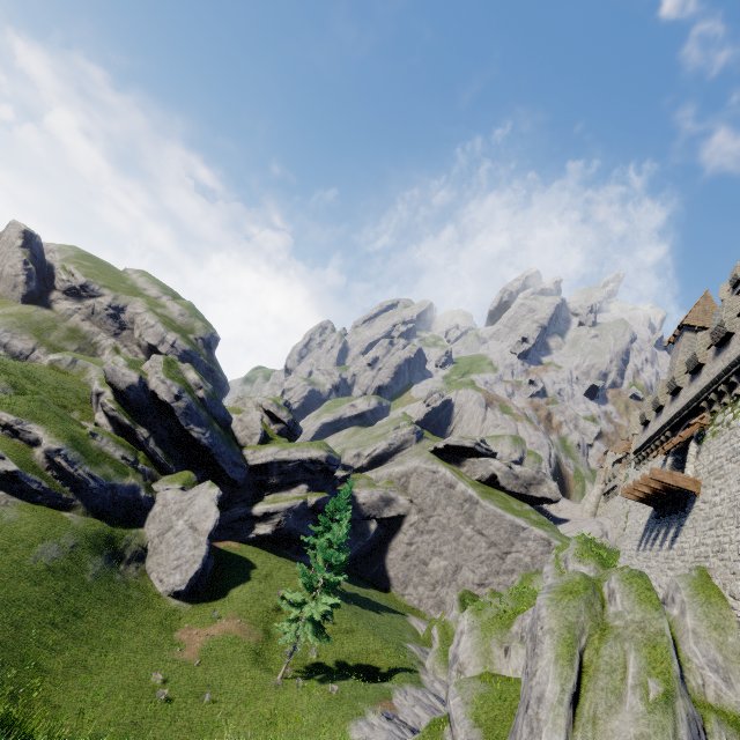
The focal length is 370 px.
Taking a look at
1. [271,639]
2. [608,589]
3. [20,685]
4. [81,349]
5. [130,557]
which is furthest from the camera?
[81,349]

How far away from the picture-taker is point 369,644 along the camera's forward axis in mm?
30891

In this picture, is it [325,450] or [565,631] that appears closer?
[565,631]

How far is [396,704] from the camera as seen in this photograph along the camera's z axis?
21.9 m

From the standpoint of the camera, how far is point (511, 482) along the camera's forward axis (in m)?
53.4

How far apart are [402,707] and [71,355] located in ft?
172

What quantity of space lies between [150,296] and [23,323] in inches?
765

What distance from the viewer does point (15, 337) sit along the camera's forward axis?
1970 inches

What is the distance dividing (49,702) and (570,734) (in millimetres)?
22662

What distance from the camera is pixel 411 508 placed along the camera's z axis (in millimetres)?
52500

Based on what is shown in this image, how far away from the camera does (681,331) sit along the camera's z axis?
3669 cm

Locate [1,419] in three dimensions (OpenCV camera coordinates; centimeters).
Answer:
(-2984, 398, 2998)

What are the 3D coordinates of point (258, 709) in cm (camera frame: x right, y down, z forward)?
(-640, 1946, 2122)

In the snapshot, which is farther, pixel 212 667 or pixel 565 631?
pixel 212 667

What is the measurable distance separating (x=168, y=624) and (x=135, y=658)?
4.51 m

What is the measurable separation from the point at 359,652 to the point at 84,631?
63.3 feet

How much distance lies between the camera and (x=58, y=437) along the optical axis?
3145 cm

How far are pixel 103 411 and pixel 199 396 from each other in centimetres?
897

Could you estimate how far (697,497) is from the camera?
16000 mm

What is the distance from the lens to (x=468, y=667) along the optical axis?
65.5ft

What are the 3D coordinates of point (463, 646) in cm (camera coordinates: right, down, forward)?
(533, 1585, 2117)

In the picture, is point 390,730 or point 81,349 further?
point 81,349

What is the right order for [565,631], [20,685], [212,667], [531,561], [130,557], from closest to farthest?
1. [565,631]
2. [20,685]
3. [212,667]
4. [130,557]
5. [531,561]
